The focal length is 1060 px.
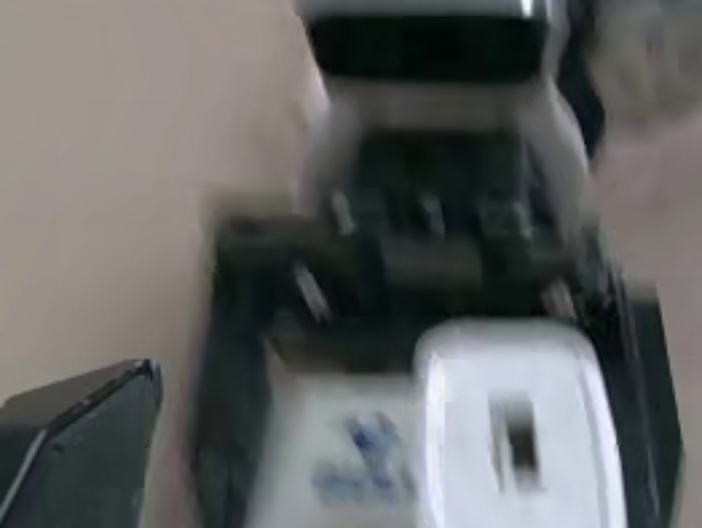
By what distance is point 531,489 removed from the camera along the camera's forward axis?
13.3 cm

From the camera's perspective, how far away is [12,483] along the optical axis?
0.242 ft

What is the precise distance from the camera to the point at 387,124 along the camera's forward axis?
211 mm

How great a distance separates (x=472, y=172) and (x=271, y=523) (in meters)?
0.078

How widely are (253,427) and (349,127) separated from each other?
6.2cm

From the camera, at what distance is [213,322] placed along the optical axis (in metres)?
0.219

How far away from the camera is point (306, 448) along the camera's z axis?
20.2 cm

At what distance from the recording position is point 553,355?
150 mm

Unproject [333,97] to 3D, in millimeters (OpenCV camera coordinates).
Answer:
(-3, -32, 206)

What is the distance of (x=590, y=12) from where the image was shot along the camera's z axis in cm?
27.1

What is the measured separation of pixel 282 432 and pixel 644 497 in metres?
0.070

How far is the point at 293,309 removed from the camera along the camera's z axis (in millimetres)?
221

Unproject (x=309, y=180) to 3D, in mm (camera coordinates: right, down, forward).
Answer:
(-8, -17, 224)

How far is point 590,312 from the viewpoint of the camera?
0.211 meters

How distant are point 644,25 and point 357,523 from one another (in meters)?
0.156

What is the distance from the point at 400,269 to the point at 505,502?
0.282ft

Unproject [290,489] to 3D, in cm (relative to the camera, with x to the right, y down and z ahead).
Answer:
(-1.1, 4.2, 19.5)
